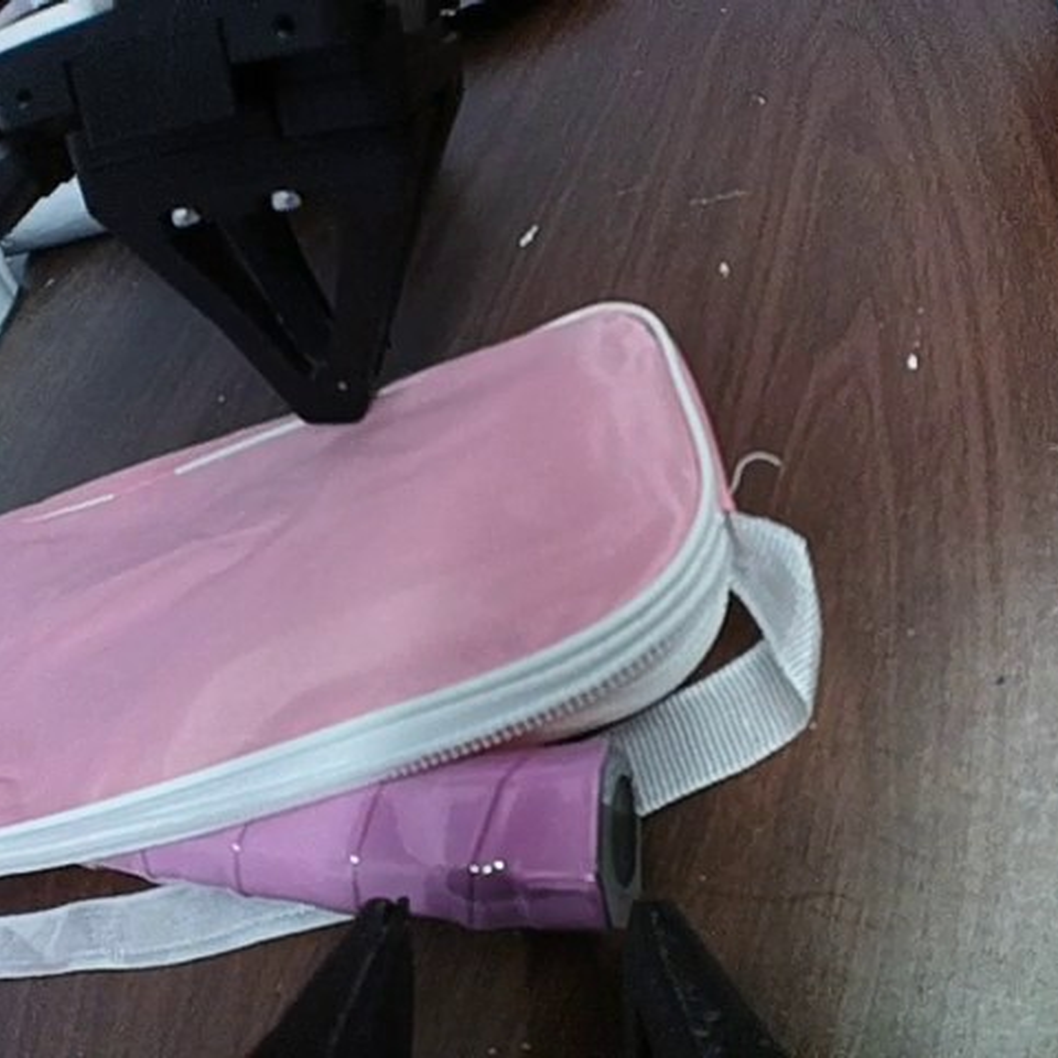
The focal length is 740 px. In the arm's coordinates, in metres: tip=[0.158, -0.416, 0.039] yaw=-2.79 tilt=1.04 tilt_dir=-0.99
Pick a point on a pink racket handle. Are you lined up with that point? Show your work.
Pink racket handle: pixel (426, 849)
Going straight down, the gripper lands at: (575, 942)
Error right in the image ~ -0.016 m
Error up in the image ~ 0.013 m
Image right, in the arm's axes = (cos(yaw), sin(yaw)) = (cos(-2.79), sin(-2.79)) = (-0.939, -0.344)
Image up, in the arm's axes = (-sin(yaw), cos(yaw)) = (0.344, -0.939)
Move = error right * image right + error up * image up = -0.016 * (-0.939, -0.344) + 0.013 * (0.344, -0.939) = (0.019, -0.007) m
Goal = tip + move = (0.158, -0.416) + (0.019, -0.007) = (0.177, -0.423) m
Distance to move = sqrt(0.019**2 + (-0.007)**2) = 0.02025 m
Lined up (within 0.02 m)? 0.02025 >= 0.02, so no
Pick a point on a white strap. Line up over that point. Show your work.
White strap: pixel (757, 671)
Going straight down, the gripper lands at: (575, 942)
Error right in the image ~ 0.035 m
Error up in the image ~ 0.044 m
Image right, in the arm's axes = (cos(yaw), sin(yaw)) = (cos(-2.79), sin(-2.79)) = (-0.939, -0.344)
Image up, in the arm's axes = (-sin(yaw), cos(yaw)) = (0.344, -0.939)
Move = error right * image right + error up * image up = 0.035 * (-0.939, -0.344) + 0.044 * (0.344, -0.939) = (-0.018, -0.053) m
Goal = tip + move = (0.158, -0.416) + (-0.018, -0.053) = (0.140, -0.469) m
Distance to move = sqrt((-0.018)**2 + (-0.053)**2) = 0.056 m
Lined up already (within 0.02 m)? 0.056 >= 0.02, so no
